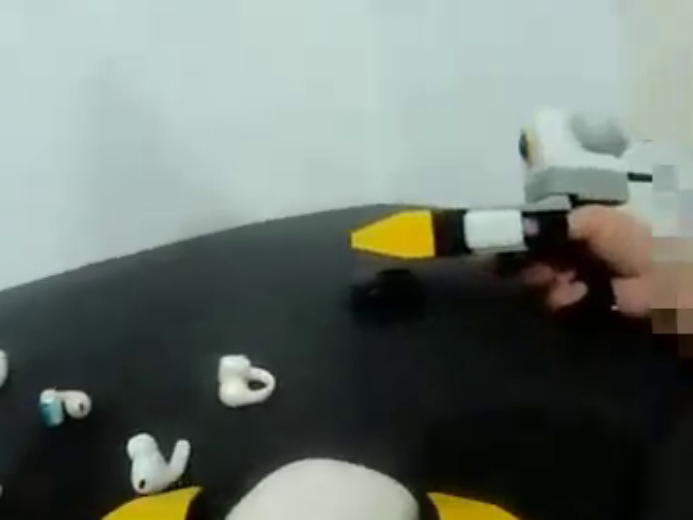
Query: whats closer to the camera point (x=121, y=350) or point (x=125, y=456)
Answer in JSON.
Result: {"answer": "point (x=125, y=456)"}
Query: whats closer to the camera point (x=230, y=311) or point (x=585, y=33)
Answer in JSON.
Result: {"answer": "point (x=230, y=311)"}
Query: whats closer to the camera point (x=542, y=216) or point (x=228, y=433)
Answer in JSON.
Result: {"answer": "point (x=228, y=433)"}
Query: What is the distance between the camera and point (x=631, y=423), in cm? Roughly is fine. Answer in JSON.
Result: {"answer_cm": 14}
